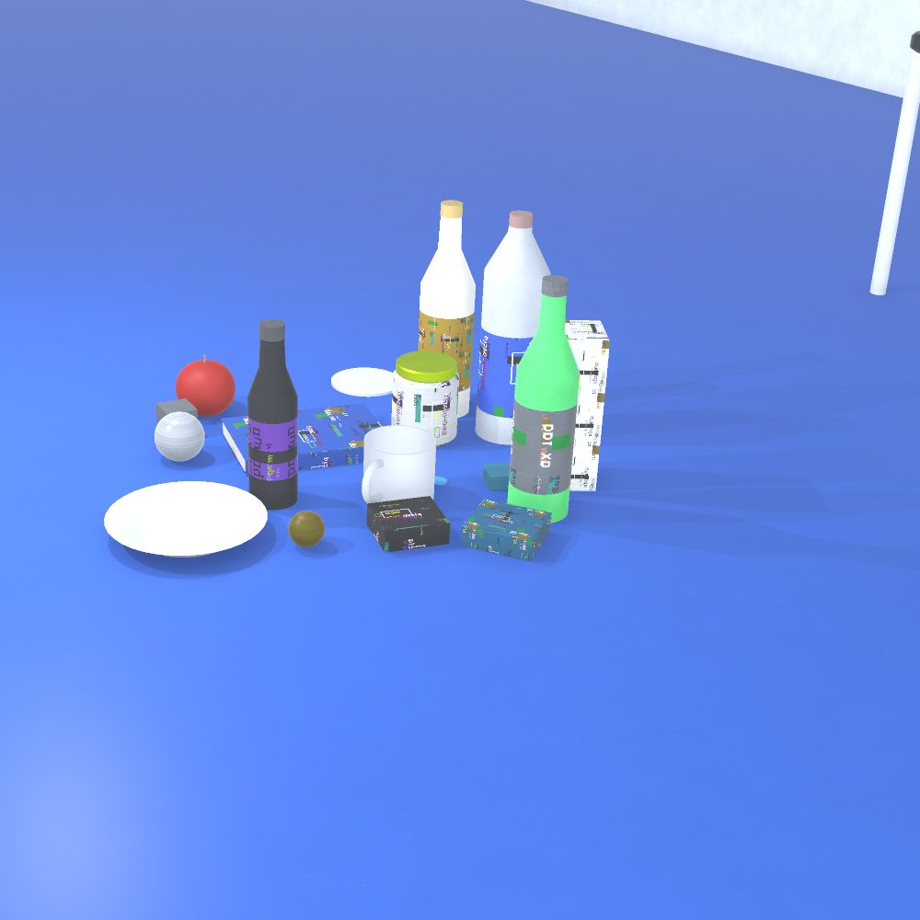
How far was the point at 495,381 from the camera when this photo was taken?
1986 millimetres

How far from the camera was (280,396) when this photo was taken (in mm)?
1756

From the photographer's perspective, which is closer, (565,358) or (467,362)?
(565,358)

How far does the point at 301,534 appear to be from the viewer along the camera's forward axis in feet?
5.60

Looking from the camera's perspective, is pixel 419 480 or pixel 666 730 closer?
pixel 666 730

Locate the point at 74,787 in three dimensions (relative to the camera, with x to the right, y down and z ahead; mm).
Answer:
(-343, 290, 1315)

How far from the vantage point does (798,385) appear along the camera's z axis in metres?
2.27

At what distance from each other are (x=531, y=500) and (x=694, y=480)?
0.26m

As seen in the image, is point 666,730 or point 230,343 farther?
point 230,343

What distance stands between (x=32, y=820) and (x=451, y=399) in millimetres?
882

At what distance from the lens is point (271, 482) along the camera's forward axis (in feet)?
5.90

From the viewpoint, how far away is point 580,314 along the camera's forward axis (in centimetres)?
251.6

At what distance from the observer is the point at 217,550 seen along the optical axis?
1.67 m

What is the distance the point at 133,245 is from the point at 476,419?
99.8 cm

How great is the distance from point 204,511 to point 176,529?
54 millimetres

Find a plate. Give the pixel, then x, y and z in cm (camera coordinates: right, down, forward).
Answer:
[185,518], at (-32.9, 7.0, 177.4)

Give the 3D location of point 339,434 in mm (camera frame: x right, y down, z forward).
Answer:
(-161, -34, 1969)

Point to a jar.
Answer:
[426, 394]

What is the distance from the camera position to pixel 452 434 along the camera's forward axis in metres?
2.01
